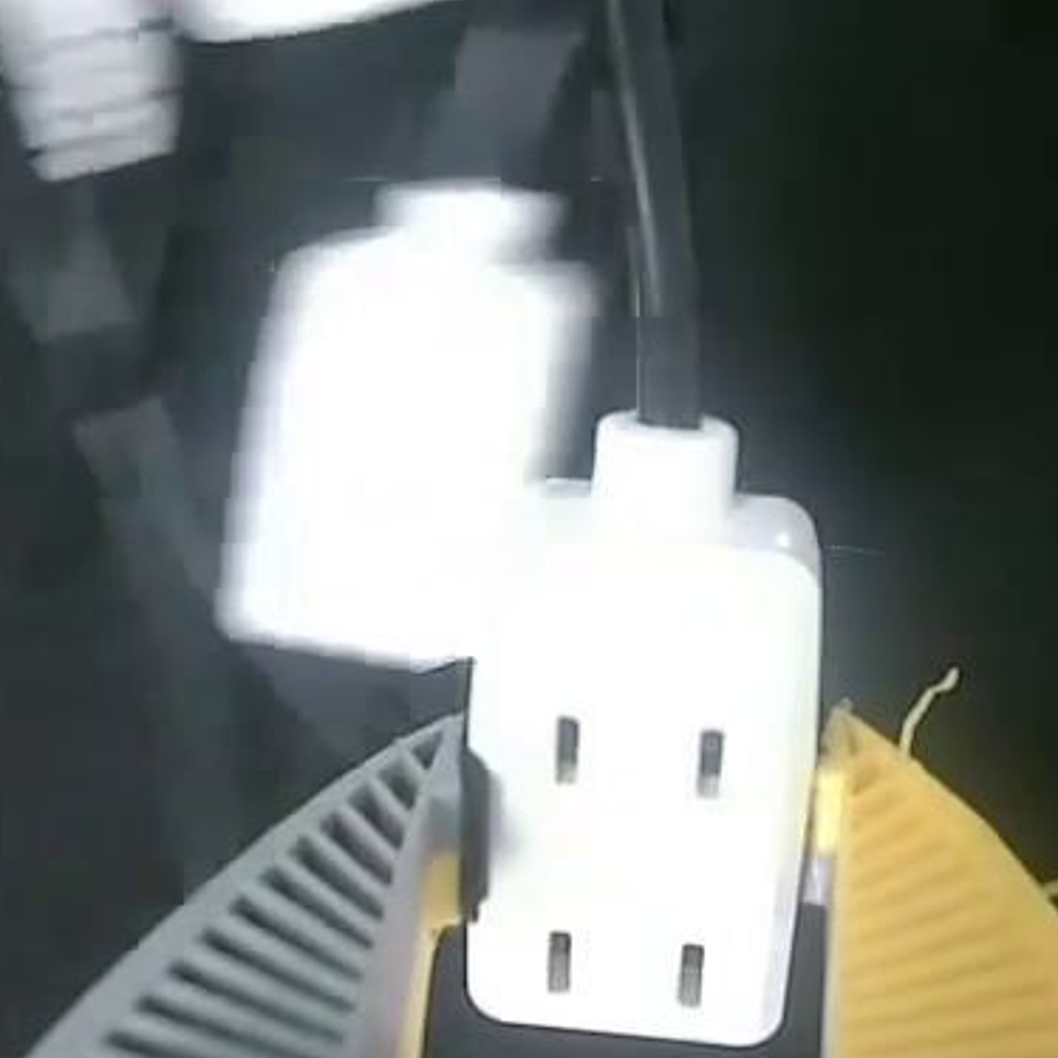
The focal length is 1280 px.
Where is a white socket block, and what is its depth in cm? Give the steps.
Location: (646, 666)
Endpoints: (613, 1031), (672, 434)
Size in the image = √((672 − 613)² + (1031 − 434)²) = 600 px
Real size ≈ 6.1 cm
Distance = focal length × real size / size in the image = 1280 × 6.1 / 600 = 13.0 cm
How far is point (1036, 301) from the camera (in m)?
0.168
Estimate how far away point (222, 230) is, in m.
0.163
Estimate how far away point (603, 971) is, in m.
0.130
